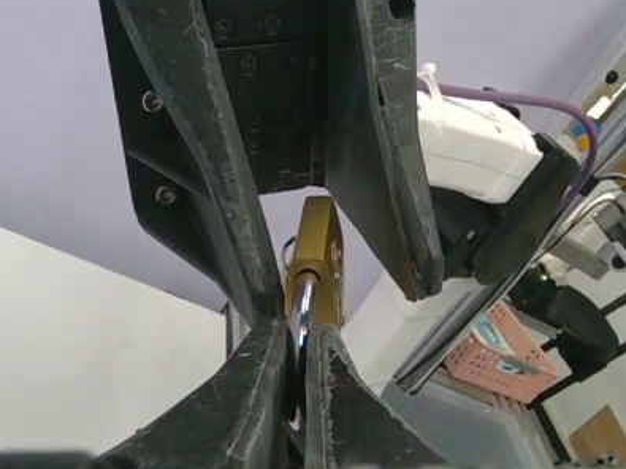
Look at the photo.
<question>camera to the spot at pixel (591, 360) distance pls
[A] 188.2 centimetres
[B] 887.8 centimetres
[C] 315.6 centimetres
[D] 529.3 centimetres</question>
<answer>[A]</answer>
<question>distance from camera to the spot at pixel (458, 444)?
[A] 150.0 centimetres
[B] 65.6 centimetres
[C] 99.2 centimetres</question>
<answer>[C]</answer>
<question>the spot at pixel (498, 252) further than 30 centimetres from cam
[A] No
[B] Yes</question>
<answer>[B]</answer>
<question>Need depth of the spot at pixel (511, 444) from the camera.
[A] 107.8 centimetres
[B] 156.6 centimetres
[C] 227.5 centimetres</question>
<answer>[A]</answer>
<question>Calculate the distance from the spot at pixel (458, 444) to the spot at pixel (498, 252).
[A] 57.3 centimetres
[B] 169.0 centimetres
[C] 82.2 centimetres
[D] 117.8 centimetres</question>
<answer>[A]</answer>
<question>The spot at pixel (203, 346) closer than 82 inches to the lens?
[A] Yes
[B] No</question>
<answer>[A]</answer>
